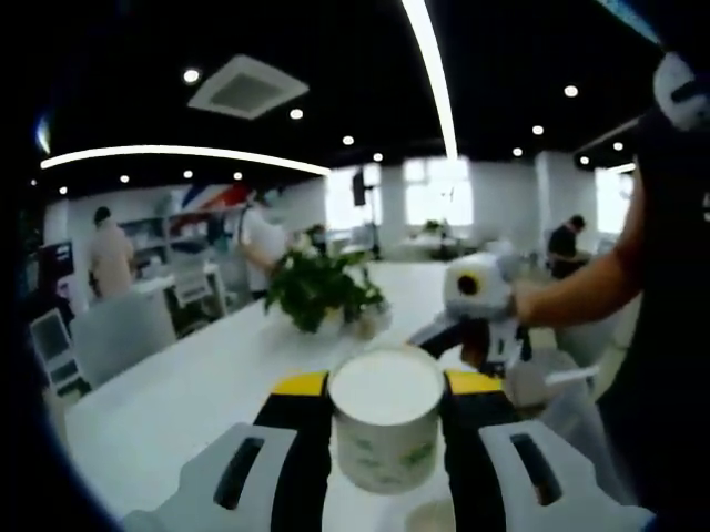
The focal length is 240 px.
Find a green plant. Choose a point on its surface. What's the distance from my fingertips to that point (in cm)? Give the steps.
Where the fingertips would meet: at (374, 363), depth ≈ 12.4 cm
Green plant: at (312, 285), depth ≈ 68.2 cm
Ahead = object depth − fingertip depth = 68.2 − 12.4 = 55.8 cm
Right of the fingertips ≈ -19.4 cm
Down from the fingertips ≈ -1.3 cm
Total distance = √(ahead² + right² + down²) = √(55.8² + (-19.4)² + (-1.3)²) = 59.1 cm
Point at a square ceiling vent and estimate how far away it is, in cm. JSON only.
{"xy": [262, 89], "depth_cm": 145.9}
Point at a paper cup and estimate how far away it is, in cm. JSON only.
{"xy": [385, 390], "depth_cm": 8.9}
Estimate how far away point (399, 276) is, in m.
1.581
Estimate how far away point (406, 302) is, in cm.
110.7
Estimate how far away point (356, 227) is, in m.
5.675
